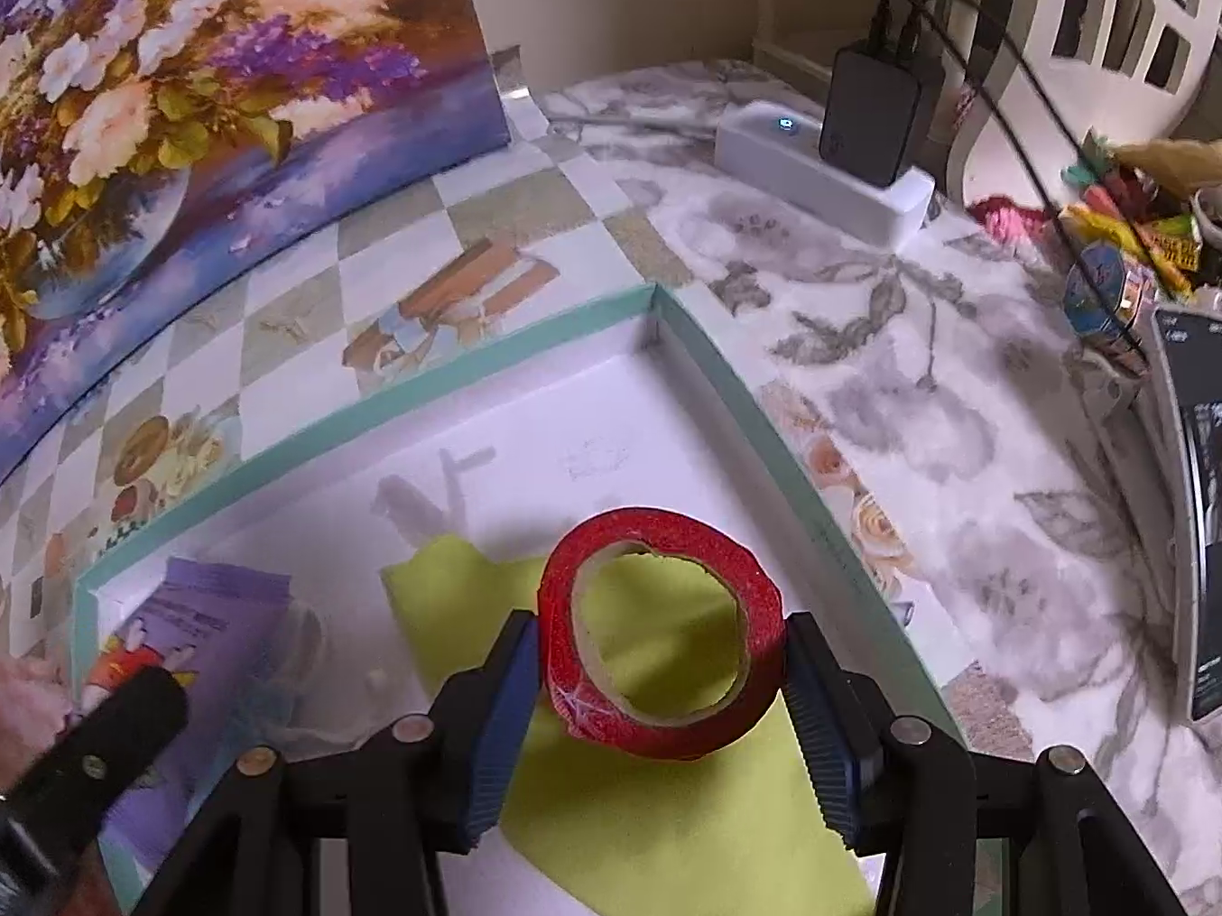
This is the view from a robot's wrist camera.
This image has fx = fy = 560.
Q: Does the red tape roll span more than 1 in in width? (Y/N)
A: Y
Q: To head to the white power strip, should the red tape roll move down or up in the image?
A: up
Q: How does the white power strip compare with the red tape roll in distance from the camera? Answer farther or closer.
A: farther
